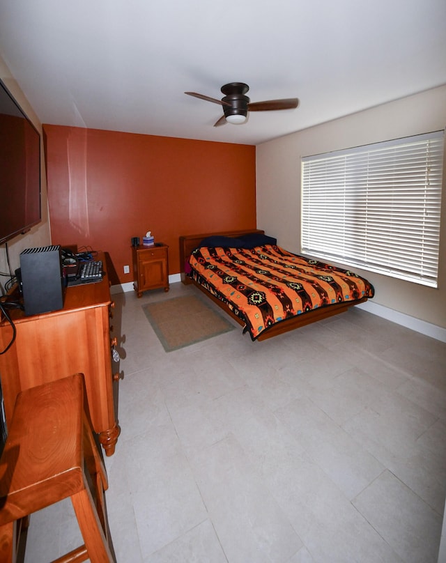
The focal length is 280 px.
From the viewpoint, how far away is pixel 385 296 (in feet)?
10.8

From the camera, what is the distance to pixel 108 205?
158 inches

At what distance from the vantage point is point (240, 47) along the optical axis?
74.7 inches

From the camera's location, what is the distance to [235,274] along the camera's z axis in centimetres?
339

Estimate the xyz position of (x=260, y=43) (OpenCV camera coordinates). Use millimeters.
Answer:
(249, -1592, 1871)

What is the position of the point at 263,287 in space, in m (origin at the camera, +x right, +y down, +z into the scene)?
(0.42, 0.06, 2.86)

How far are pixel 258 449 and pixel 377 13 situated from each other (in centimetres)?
260

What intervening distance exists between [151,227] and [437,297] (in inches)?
149

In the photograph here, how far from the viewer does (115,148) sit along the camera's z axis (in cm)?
392

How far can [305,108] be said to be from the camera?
10.3ft

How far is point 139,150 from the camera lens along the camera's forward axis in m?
4.09

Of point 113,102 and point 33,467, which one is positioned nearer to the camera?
point 33,467

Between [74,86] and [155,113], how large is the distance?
36.2 inches

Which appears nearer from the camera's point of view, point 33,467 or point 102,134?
point 33,467

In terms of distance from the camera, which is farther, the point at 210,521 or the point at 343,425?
the point at 343,425

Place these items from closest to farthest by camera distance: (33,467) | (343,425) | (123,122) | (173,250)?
(33,467) → (343,425) → (123,122) → (173,250)

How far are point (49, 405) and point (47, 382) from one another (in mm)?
221

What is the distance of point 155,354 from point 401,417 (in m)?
2.00

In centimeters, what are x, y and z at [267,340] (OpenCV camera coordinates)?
(46, 60, 286)

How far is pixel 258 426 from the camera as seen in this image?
180 cm

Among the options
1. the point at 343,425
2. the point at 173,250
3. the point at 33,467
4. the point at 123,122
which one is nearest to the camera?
the point at 33,467

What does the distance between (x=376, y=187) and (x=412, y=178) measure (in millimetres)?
401

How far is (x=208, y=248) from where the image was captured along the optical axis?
429cm
